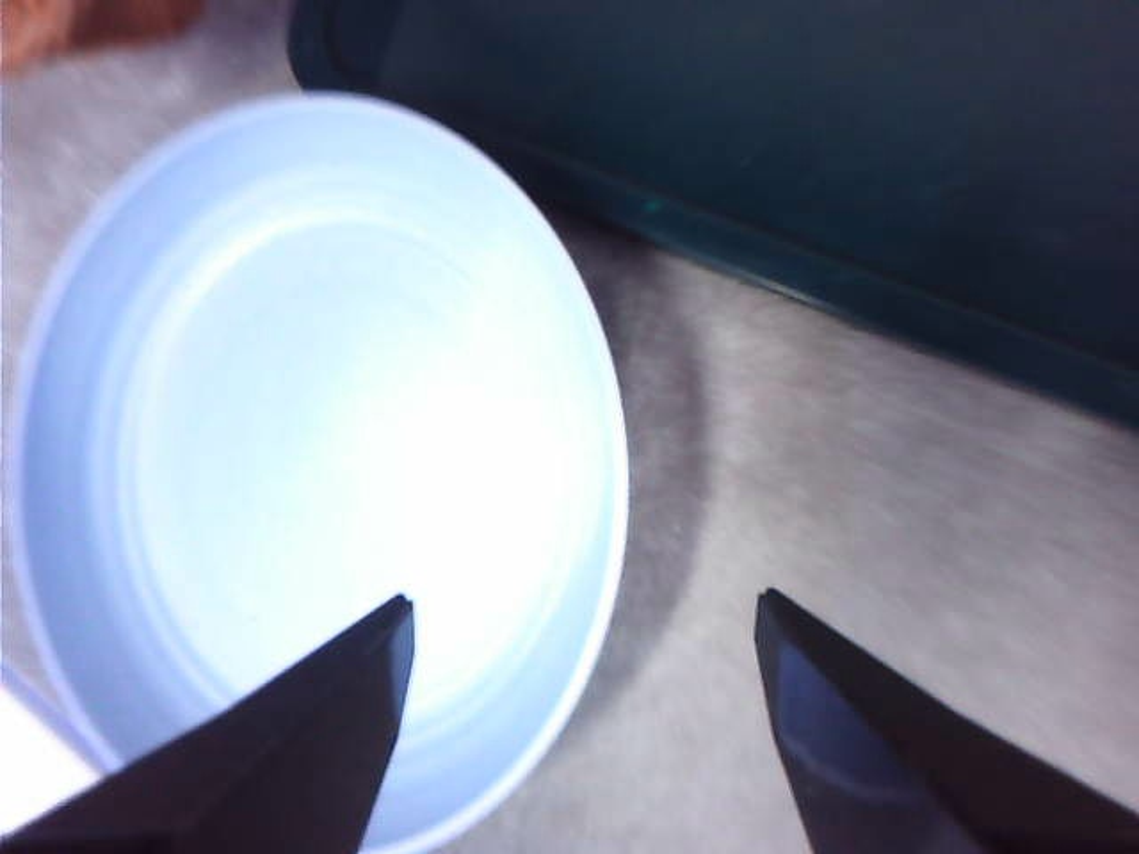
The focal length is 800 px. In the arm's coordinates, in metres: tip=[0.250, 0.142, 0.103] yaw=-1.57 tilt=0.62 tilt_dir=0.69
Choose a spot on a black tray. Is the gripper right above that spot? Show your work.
Black tray: pixel (855, 161)
Spot straight below the gripper: (713, 576)
Error right in the image ≈ 0.034 m
Error up in the image ≈ 0.093 m
Image right, in the arm's axes = (cos(yaw), sin(yaw)) = (cos(-1.57), sin(-1.57)) = (0.001, -1.000)
Image up, in the arm's axes = (-sin(yaw), cos(yaw)) = (1.000, 0.001)
Move = error right × image right + error up × image up = 0.034 × (0.001, -1.000) + 0.093 × (1.000, 0.001) = (0.093, -0.034) m
Target = tip + move = (0.250, 0.142) + (0.093, -0.034) = (0.343, 0.108) m
Distance to move = √(0.093² + (-0.034)²) = 0.099 m
Lined up (within 0.02 m)? 0.099 ≥ 0.02, so no
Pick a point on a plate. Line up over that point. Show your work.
Plate: pixel (162, 321)
Spot straight below the gripper: (713, 576)
Error right in the image ≈ -0.170 m
Error up in the image ≈ 0.071 m
Image right, in the arm's axes = (cos(yaw), sin(yaw)) = (cos(-1.57), sin(-1.57)) = (0.001, -1.000)
Image up, in the arm's axes = (-sin(yaw), cos(yaw)) = (1.000, 0.001)
Move = error right × image right + error up × image up = -0.170 × (0.001, -1.000) + 0.071 × (1.000, 0.001) = (0.071, 0.170) m
Target = tip + move = (0.250, 0.142) + (0.071, 0.170) = (0.321, 0.312) m
Distance to move = √(0.071² + 0.170²) = 0.184 m
Lined up before moving (within 0.02 m)? 0.184 ≥ 0.02, so no
